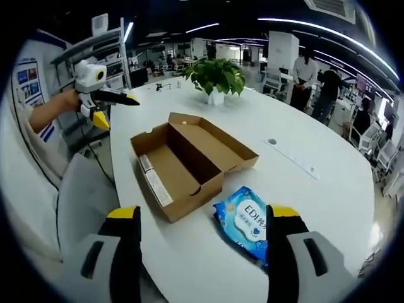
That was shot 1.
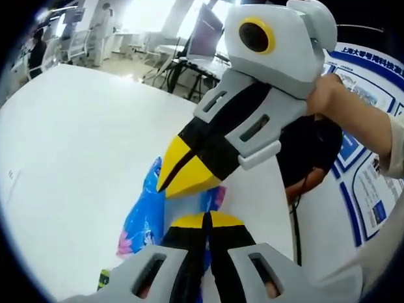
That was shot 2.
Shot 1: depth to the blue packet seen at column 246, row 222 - 0.243 m
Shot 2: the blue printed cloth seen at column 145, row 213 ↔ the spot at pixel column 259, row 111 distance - 0.126 m
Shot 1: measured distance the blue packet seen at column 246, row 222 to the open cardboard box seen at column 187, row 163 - 0.258 m
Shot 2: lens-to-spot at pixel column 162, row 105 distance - 0.349 m
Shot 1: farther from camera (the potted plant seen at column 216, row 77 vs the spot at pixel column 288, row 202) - the potted plant seen at column 216, row 77
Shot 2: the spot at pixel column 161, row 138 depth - 0.267 m
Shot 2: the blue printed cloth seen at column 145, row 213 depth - 0.108 m
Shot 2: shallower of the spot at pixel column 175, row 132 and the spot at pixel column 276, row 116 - the spot at pixel column 276, row 116
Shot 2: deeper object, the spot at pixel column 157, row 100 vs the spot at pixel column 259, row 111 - the spot at pixel column 157, row 100
